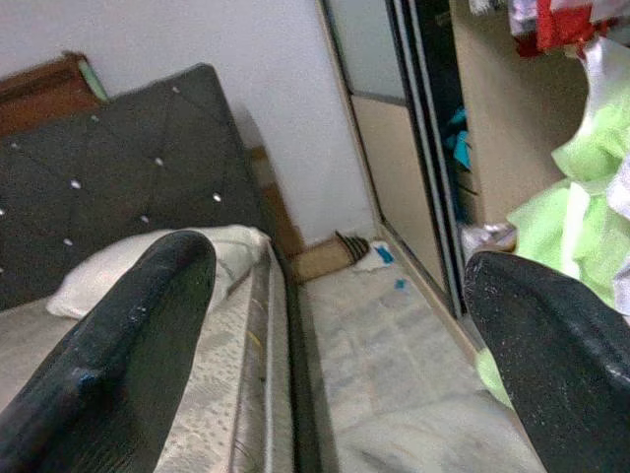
Checking the sliding-door wardrobe at 413,149 against the surface at 501,153, the farther from the camera turns out to be the sliding-door wardrobe at 413,149.
Relative to the camera, the surface at 192,299 sits at a depth of 86 mm.
The z-distance from the camera to the surface at 256,327 is 857 mm.
From the lens, the surface at 265,423 is about 671 mm away.
The surface at 226,416 sits 619 mm from the camera.
